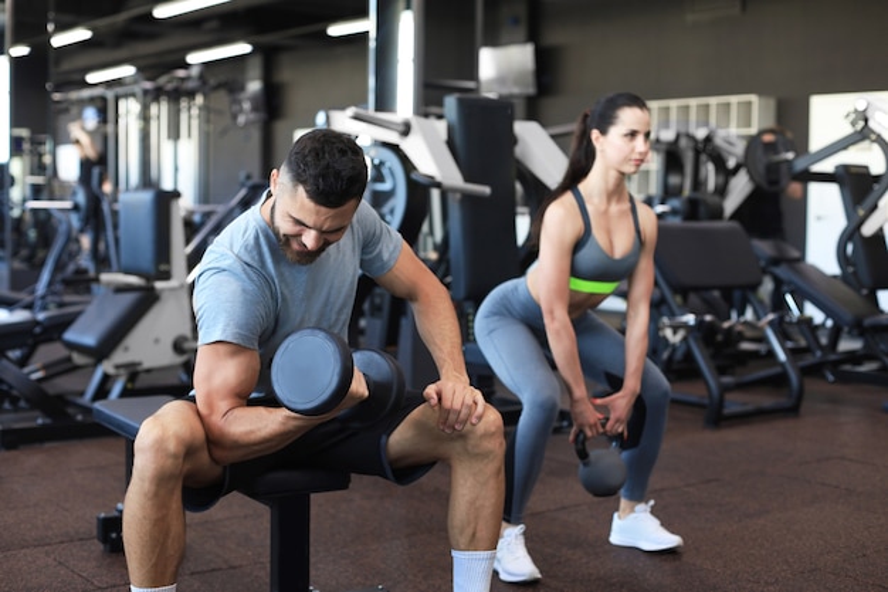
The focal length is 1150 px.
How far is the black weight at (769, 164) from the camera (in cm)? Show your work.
Edges: (769, 128), (770, 191)
Actual span ≈ 32.2 cm
Span in pixels = √((770 - 769)² + (191 - 128)²) = 63 px
Depth = focal length · actual span / span in pixels = 1150 · 32.2 / 63 = 587.8 cm
